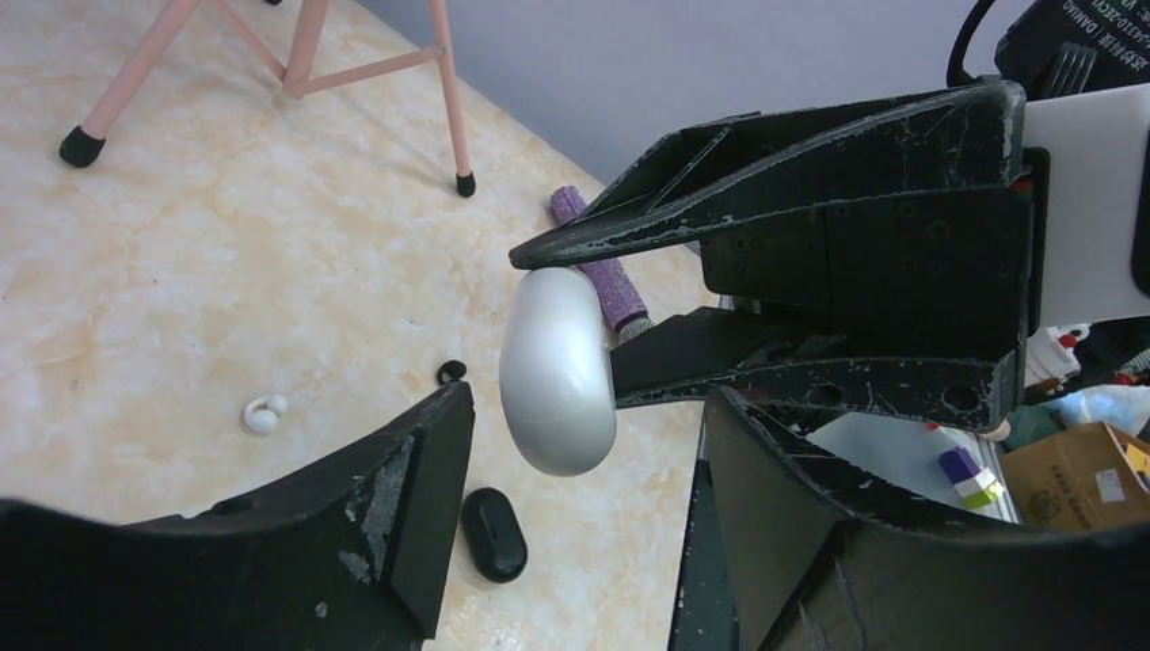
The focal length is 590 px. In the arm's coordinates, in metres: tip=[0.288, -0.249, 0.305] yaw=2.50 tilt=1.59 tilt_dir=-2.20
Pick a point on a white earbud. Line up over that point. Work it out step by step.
White earbud: pixel (265, 407)
Where the gripper would land: (584, 401)
Error right in the picture ≈ -0.088 m
Error up in the picture ≈ 0.133 m
Picture right, in the arm's axes = (cos(yaw), sin(yaw)) = (cos(2.50), sin(2.50)) = (-0.801, 0.598)
Picture up, in the arm's axes = (-sin(yaw), cos(yaw)) = (-0.598, -0.801)
Move = error right × picture right + error up × picture up = -0.088 × (-0.801, 0.598) + 0.133 × (-0.598, -0.801) = (-0.009, -0.159) m
Target = tip + move = (0.288, -0.249) + (-0.009, -0.159) = (0.279, -0.408) m
Length of the move = √((-0.009)² + (-0.159)²) = 0.159 m
Lined up to begin with (within 0.02 m)? 0.159 ≥ 0.02, so no
